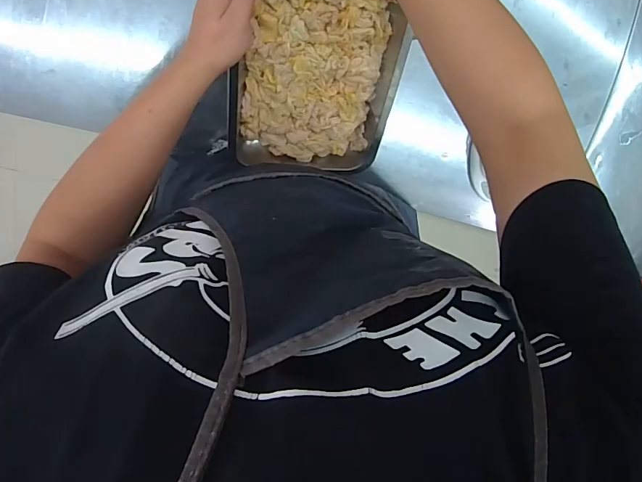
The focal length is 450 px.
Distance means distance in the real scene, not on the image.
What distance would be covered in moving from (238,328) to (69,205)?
0.268 meters

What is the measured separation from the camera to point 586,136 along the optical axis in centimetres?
74.1

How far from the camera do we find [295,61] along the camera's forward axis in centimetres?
51.1

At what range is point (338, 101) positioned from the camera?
57.1cm

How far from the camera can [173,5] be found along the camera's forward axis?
1.666ft

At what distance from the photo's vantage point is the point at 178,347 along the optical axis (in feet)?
0.700

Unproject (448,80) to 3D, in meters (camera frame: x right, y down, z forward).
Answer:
(0.122, -0.141, 0.379)

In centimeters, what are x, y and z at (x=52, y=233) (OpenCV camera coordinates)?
(-25.8, -0.4, 37.5)

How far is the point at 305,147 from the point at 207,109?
0.165 metres

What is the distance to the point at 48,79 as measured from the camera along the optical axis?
1.711 ft

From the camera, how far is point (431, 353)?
21.6 cm

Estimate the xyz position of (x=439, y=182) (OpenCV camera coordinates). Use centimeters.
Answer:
(20.7, -9.6, 74.6)

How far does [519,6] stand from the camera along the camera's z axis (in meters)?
0.593

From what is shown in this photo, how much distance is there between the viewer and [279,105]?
0.565 metres
